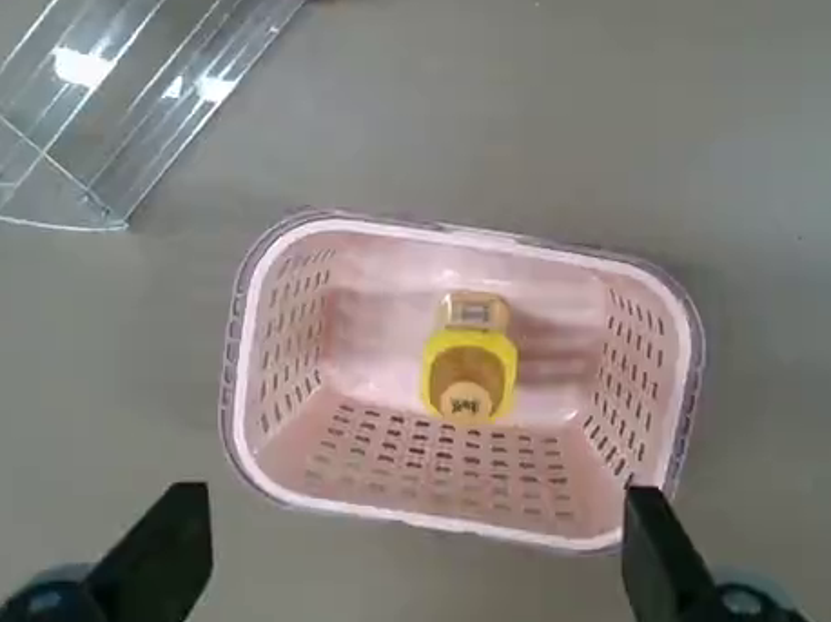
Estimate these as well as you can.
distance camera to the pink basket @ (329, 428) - 0.56 metres
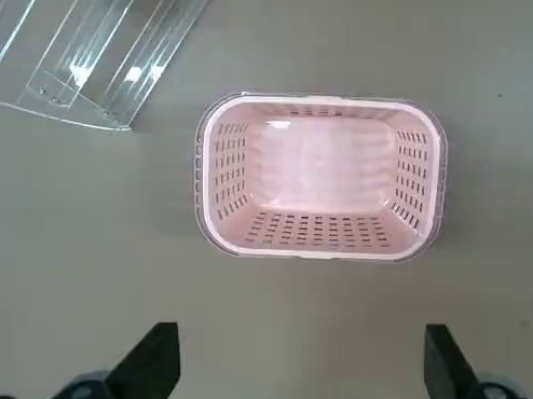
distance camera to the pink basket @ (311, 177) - 0.67 metres
